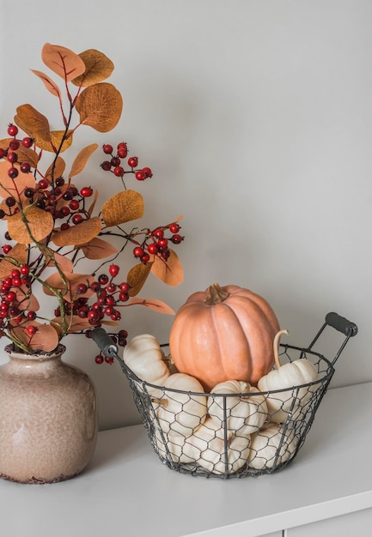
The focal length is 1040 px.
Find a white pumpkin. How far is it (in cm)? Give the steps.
Position in the image: (288, 386)
Edges: (283, 422), (287, 331)
Span in pixels = sqrt((287 - 283)^2 + (422 - 331)^2) = 91 px
Actual span ≈ 11.7 cm
Distance = focal length * actual span / span in pixels = 1040 * 11.7 / 91 = 133.7 cm
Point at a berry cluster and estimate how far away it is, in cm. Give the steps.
Position in the image: (118, 163)
Edges: (102, 148), (149, 177)
Span in pixels = sqrt((149 - 102)^2 + (177 - 148)^2) = 55 px
Actual span ≈ 7.1 cm
Distance = focal length * actual span / span in pixels = 1040 * 7.1 / 55 = 134.3 cm
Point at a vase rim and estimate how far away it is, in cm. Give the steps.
Position in the image: (34, 354)
Edges: (7, 352), (64, 351)
Span in pixels = sqrt((64 - 7)^2 + (352 - 351)^2) = 57 px
Actual span ≈ 7.2 cm
Distance = focal length * actual span / span in pixels = 1040 * 7.2 / 57 = 131.4 cm
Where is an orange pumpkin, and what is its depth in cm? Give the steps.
Position in the image: (224, 335)
Edges: (169, 344), (278, 328)
Span in pixels = sqrt((278 - 169)^2 + (344 - 328)^2) = 110 px
Actual span ≈ 14.3 cm
Distance = focal length * actual span / span in pixels = 1040 * 14.3 / 110 = 135.2 cm
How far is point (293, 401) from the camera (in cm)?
130.0
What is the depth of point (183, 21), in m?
1.506
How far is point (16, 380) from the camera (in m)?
1.278
